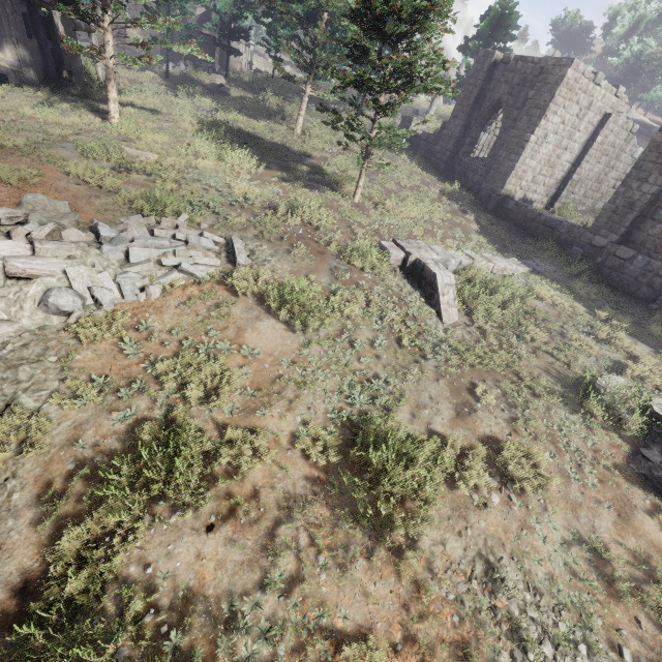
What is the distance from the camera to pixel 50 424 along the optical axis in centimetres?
486

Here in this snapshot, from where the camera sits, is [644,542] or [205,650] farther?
[644,542]

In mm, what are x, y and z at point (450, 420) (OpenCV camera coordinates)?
(2546, 1907, 7055)

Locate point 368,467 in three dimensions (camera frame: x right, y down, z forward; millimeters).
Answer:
(653, 2353, 5727)

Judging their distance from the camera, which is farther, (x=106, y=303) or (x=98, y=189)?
(x=98, y=189)

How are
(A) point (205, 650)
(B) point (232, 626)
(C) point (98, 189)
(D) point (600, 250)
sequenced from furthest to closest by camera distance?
(D) point (600, 250) → (C) point (98, 189) → (B) point (232, 626) → (A) point (205, 650)

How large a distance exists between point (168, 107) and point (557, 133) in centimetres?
2096

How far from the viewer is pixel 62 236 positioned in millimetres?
7211

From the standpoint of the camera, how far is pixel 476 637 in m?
4.38

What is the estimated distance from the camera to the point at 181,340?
650 cm

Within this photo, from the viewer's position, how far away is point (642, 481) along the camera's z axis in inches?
264

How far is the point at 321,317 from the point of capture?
7406 millimetres

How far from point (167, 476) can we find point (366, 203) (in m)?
12.7

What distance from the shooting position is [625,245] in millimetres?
13859

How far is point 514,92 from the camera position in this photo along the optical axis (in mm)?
17172

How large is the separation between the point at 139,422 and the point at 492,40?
129 feet

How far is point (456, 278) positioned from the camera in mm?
11438

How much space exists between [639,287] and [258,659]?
17238mm

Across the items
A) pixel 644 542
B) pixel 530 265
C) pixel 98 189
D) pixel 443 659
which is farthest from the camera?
pixel 530 265

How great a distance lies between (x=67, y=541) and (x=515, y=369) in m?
9.40

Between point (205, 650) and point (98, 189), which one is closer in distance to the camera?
point (205, 650)

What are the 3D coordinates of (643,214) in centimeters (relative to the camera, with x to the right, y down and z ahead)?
(1256, -467, 1329)

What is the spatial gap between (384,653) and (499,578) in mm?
2138
